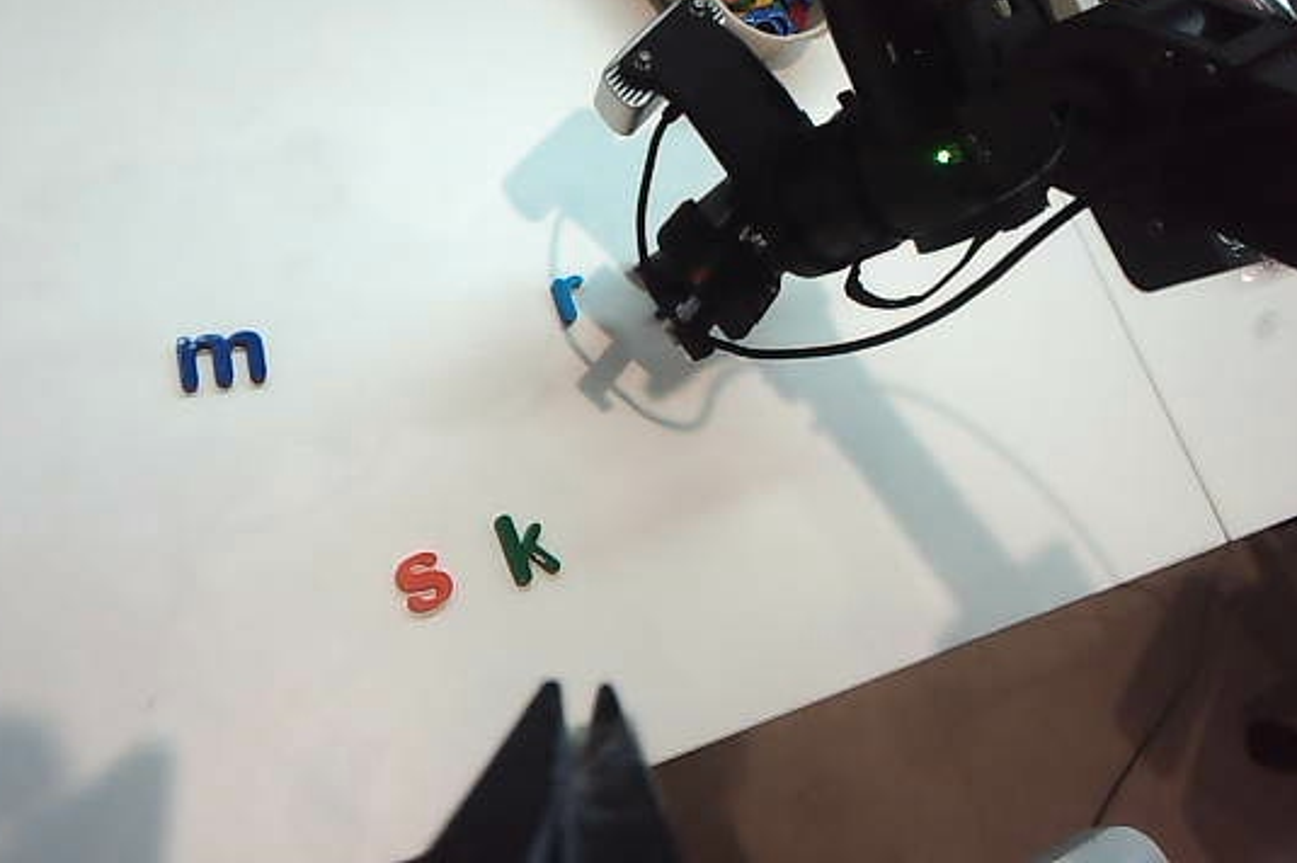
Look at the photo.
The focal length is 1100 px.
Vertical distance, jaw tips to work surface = 0.379 meters
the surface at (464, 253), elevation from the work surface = 0.000 meters
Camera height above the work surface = 0.477 meters
